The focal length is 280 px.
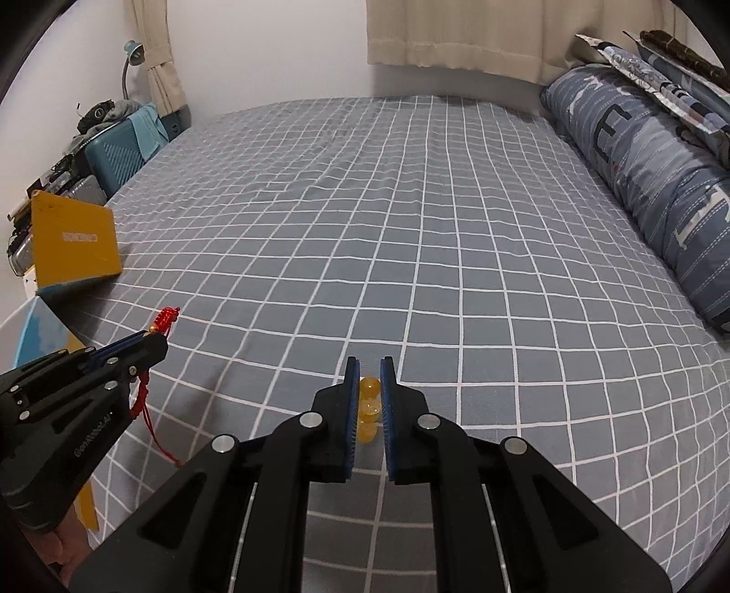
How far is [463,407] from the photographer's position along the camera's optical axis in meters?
0.196

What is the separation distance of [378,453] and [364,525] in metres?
0.055

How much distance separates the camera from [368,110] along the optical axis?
724 mm

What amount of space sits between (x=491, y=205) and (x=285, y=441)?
450mm

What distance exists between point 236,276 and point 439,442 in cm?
31.5

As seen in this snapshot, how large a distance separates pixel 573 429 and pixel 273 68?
48.24 inches

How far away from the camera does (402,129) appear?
639mm

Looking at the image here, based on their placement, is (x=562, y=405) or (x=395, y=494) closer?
(x=395, y=494)

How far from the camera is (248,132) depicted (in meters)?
0.709

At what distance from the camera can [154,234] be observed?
1.344 ft

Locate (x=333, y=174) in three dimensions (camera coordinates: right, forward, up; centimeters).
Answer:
(-7.5, 49.7, 23.3)

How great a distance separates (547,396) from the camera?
19.3 cm

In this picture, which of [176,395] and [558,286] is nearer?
[176,395]

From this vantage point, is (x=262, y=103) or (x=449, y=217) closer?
(x=449, y=217)

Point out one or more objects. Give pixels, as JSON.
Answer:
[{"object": "red bracelet", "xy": [167, 316]}, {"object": "yellow amber bead bracelet", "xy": [368, 410]}]

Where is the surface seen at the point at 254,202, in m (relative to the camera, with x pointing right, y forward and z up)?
(-0.210, 0.446, 0.167)

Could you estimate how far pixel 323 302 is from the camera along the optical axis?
0.917 ft

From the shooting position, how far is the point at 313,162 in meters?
0.545
